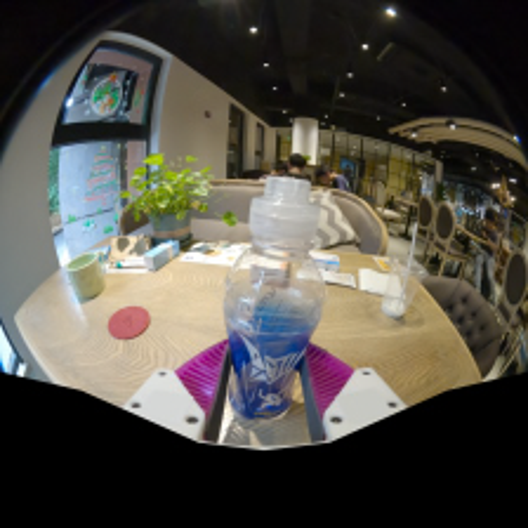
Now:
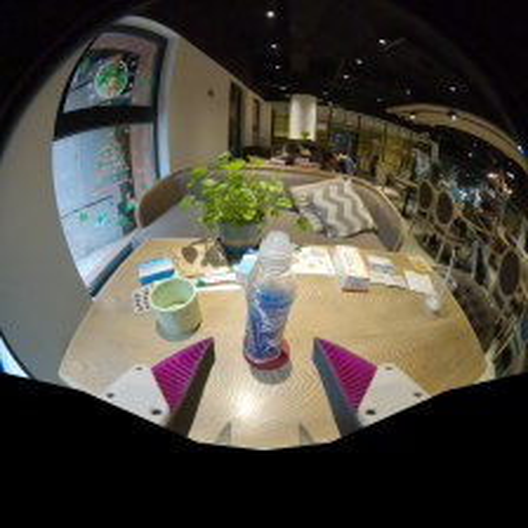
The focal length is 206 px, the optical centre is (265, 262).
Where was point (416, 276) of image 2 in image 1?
[376, 276]
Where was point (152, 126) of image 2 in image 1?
[144, 143]
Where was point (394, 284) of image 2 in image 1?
[334, 281]
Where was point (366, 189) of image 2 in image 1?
[349, 201]
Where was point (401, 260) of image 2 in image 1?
[362, 260]
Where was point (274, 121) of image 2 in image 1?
[279, 147]
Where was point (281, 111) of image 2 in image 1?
[286, 137]
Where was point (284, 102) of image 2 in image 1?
[288, 127]
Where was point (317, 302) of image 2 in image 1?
[209, 290]
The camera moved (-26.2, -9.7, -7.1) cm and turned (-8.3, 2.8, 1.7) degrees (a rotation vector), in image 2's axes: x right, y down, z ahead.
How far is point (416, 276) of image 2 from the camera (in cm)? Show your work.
Same point in image 1: (376, 276)
Lens distortion: too large to triangulate
Depth by eye ≈ 59.0 cm
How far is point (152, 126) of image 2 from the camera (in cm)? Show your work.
Same point in image 1: (144, 143)
Lens distortion: too large to triangulate
Depth by eye ≈ 131.6 cm
